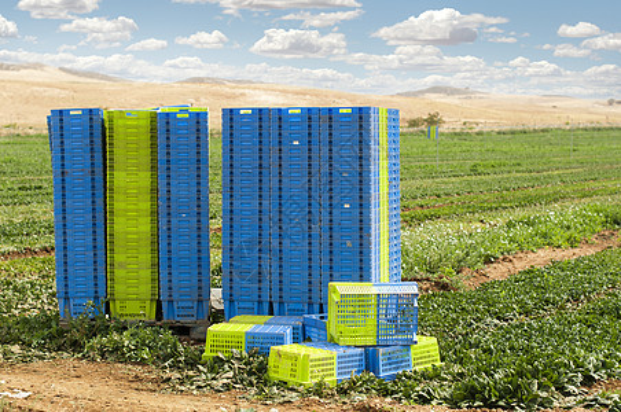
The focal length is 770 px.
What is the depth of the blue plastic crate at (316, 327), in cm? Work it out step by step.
Edges: (315, 314), (315, 341)
Real size ≈ 31.6 cm
Apparent size = 341 - 314 = 27 px
Depth = focal length × real size / apparent size = 770 × 31.6 / 27 = 901.2 cm
